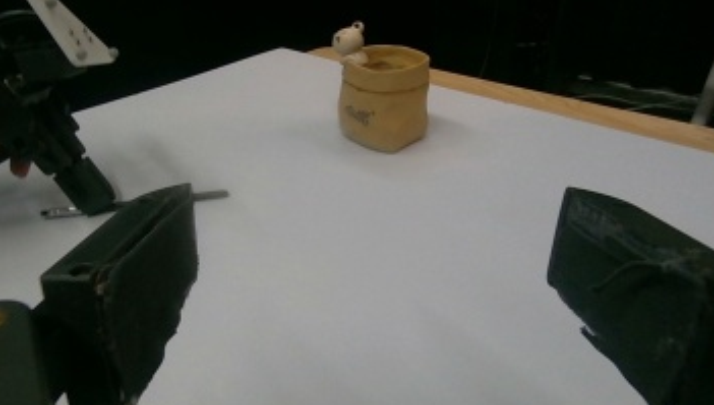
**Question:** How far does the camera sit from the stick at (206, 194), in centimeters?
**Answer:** 35.5cm

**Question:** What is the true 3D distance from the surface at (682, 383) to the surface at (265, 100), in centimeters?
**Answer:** 50.4cm

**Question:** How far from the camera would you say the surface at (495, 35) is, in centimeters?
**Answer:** 156.1cm

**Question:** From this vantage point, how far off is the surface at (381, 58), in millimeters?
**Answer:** 413mm

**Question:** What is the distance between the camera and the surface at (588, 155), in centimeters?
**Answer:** 37.8cm

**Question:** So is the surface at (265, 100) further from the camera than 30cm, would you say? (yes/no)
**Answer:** yes

